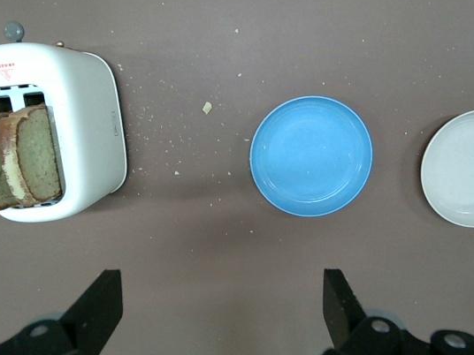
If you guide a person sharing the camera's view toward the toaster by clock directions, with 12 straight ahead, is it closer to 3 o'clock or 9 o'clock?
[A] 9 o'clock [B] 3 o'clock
A

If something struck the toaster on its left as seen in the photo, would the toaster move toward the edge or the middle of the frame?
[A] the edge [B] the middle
B

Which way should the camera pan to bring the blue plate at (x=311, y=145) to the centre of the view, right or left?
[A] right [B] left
A

